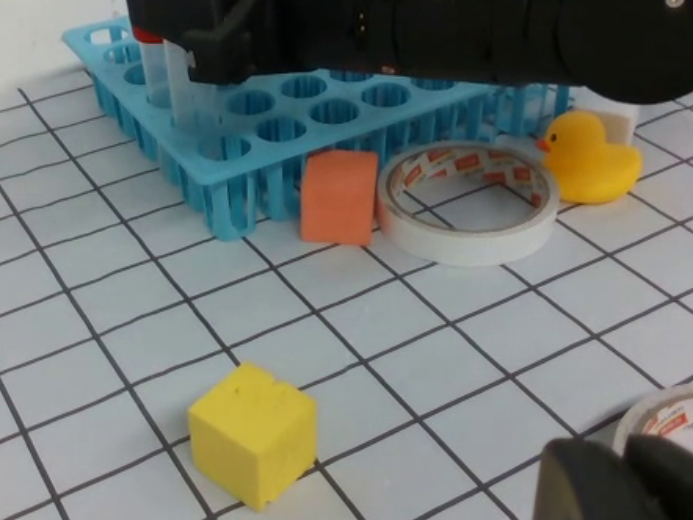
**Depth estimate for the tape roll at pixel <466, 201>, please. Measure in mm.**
The depth is 523 mm.

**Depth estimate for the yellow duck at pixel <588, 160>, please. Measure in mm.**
The depth is 504 mm.

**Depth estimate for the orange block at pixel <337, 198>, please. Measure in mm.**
The depth is 479 mm.

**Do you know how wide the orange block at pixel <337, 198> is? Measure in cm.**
3.7 cm or so.

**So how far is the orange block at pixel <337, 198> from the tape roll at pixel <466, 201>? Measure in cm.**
That's roughly 8.7 cm.

